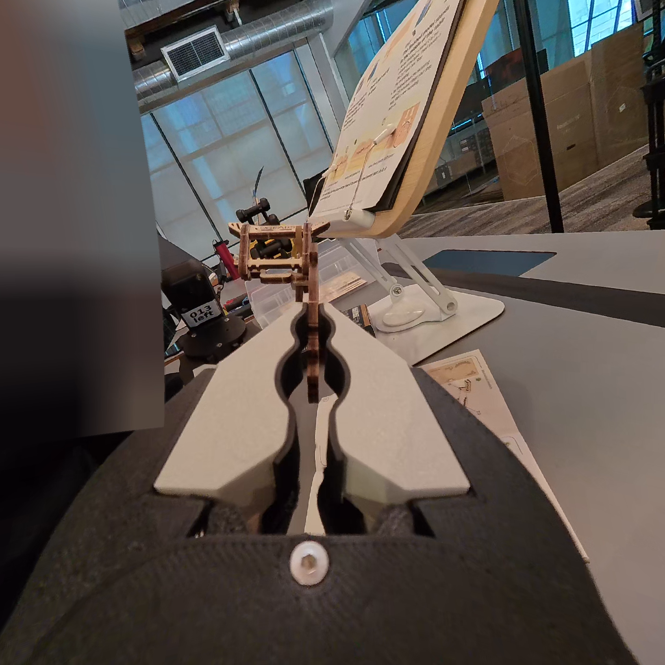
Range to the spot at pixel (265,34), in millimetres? About 4016 millimetres
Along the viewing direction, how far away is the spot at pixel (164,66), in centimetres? About 373.7 centimetres
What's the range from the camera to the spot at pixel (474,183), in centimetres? About 498.1 centimetres
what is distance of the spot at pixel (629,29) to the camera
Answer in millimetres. About 2800 millimetres
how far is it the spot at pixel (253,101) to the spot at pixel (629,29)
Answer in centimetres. About 417.7 centimetres
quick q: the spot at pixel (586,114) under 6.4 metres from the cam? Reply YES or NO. YES
